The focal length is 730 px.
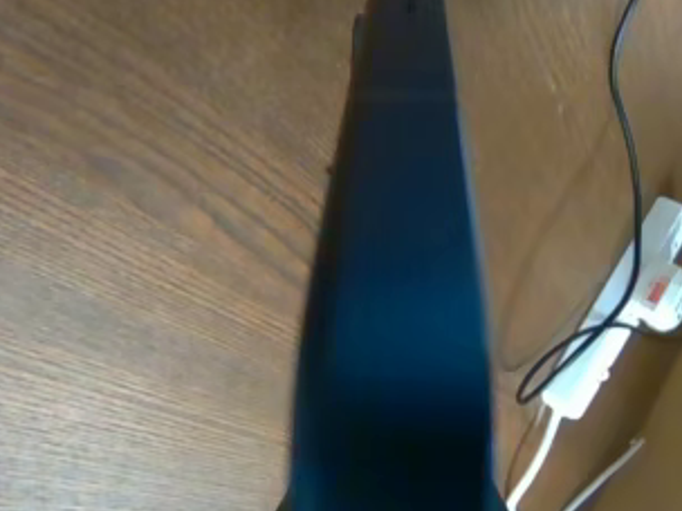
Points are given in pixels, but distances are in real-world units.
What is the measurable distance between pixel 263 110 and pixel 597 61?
0.260 m

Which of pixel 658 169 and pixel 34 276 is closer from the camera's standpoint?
pixel 34 276

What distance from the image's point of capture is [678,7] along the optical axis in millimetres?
483

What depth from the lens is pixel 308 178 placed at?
298 mm

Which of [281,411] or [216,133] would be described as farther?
[281,411]

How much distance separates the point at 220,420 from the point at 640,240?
0.420 meters

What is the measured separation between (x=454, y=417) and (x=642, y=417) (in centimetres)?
94.9

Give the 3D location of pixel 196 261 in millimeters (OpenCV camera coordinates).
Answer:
(-53, 2, 276)

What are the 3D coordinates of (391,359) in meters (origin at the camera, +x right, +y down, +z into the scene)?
(0.004, 0.009, 0.061)

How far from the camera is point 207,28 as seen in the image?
0.772 feet

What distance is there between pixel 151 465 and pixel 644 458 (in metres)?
0.794

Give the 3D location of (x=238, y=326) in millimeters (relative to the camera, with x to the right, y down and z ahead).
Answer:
(-41, 29, 308)

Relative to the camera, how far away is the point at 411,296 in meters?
0.064

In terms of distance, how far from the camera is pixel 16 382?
246 millimetres

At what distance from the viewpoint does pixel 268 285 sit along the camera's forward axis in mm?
309

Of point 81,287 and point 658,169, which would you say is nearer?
point 81,287

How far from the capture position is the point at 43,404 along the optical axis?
0.843ft

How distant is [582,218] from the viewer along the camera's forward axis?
0.514 metres

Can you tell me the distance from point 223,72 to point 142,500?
0.587 feet

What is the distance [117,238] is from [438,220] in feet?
0.646

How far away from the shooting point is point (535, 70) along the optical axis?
0.384m

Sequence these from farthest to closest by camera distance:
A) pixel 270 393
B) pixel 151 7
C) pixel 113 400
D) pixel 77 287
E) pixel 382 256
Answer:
pixel 270 393 > pixel 113 400 > pixel 77 287 > pixel 151 7 > pixel 382 256

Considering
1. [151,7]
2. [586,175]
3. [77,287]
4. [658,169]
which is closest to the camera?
[151,7]
